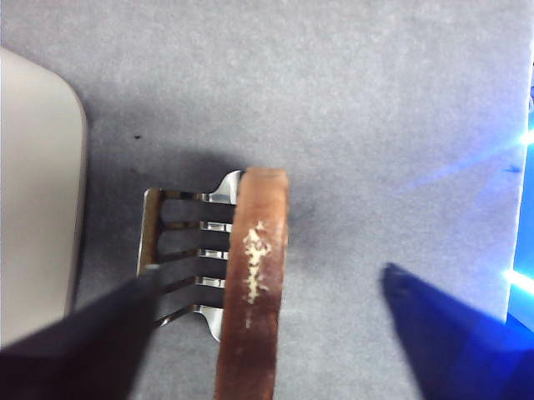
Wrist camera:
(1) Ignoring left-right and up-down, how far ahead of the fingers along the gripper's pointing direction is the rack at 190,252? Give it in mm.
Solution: 120 mm
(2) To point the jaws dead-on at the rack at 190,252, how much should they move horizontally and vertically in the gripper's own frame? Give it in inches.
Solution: 2.3 in left / 2.2 in down
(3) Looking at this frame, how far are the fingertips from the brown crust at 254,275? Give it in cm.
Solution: 2.2 cm
